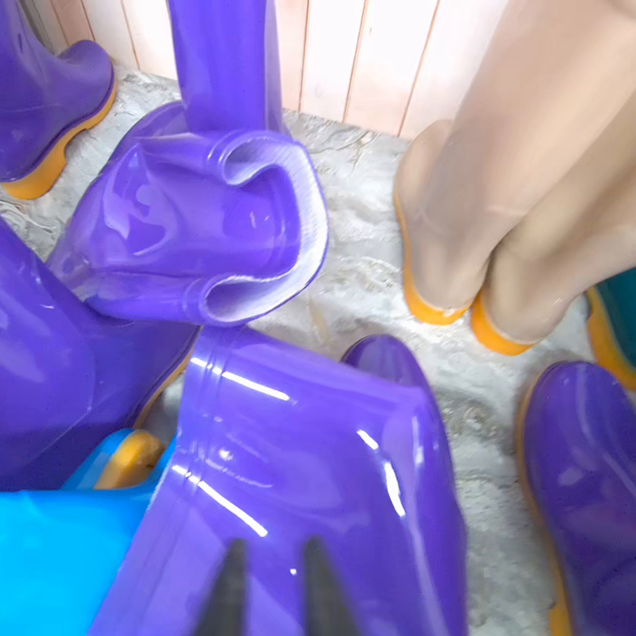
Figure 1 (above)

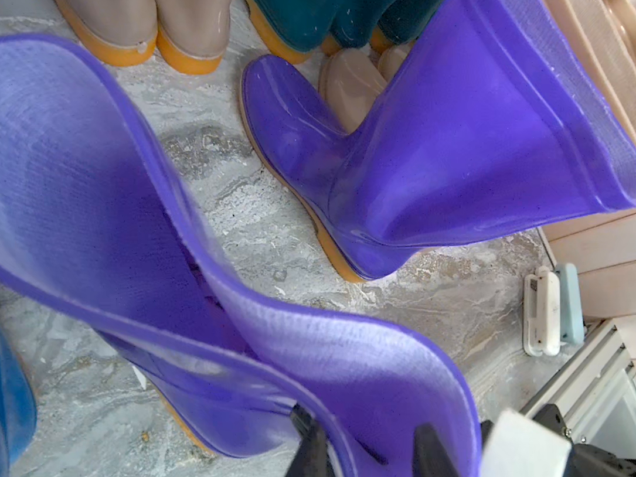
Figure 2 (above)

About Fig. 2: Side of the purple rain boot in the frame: right.
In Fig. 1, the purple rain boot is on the left.
